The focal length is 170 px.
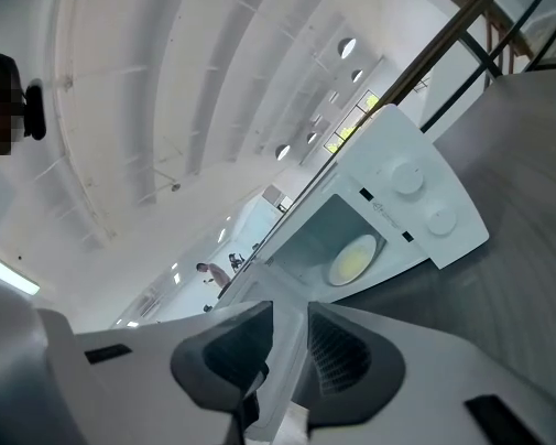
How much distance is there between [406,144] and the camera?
0.150 meters

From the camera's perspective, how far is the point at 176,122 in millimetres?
2777

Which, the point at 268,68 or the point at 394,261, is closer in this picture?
the point at 394,261

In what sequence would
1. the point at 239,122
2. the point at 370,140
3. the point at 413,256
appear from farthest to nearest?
1. the point at 239,122
2. the point at 413,256
3. the point at 370,140

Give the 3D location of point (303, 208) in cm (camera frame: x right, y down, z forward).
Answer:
(4.6, -2.5, 29.9)

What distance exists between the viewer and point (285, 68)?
3.495 metres

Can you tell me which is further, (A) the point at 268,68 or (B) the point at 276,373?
(A) the point at 268,68

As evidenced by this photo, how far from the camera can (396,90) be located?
1.670 ft

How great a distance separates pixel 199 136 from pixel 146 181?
1.574 meters

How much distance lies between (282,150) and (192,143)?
2.405 meters

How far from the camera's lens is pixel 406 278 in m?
0.268

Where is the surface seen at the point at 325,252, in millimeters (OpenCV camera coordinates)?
(172, 111, 588)

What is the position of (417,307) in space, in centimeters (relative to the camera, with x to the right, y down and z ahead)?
(23.3, 14.5, 20.8)

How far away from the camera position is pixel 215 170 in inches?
197.76

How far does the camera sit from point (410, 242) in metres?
0.237

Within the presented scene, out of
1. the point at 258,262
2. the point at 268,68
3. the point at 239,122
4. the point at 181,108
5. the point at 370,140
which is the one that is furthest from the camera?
the point at 239,122

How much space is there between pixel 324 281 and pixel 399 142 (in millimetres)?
408

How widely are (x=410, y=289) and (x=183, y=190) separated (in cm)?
505.7

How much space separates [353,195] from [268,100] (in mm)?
5258

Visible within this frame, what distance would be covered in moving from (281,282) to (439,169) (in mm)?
429

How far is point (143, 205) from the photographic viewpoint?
134.13 inches

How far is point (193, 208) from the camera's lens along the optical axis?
4.313m

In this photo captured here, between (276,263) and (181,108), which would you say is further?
(181,108)
